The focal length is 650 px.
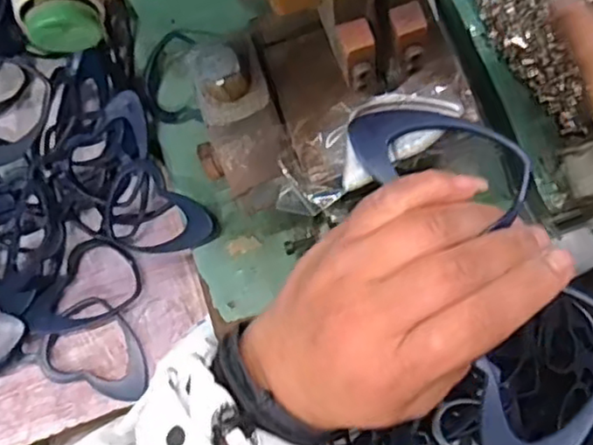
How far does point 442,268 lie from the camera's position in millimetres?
223

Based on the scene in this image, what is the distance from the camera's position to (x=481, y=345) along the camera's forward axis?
0.213 meters

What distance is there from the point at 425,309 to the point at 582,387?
15.71 inches

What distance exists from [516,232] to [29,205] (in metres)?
0.333

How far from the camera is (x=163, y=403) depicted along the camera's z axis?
285 mm

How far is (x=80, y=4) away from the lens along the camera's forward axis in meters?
0.175

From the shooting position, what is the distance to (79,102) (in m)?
0.446

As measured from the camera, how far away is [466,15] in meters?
0.402

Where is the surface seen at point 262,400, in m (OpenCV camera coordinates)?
(-0.011, 0.070, 0.264)

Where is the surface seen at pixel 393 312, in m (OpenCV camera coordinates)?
(0.035, 0.031, 0.224)

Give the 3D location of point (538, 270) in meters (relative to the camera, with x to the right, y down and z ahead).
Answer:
(0.085, 0.016, 0.218)

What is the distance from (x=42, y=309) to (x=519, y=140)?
0.324 meters

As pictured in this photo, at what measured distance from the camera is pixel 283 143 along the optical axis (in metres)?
0.279

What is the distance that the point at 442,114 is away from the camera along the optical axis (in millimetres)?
261

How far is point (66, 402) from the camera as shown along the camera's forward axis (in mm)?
446
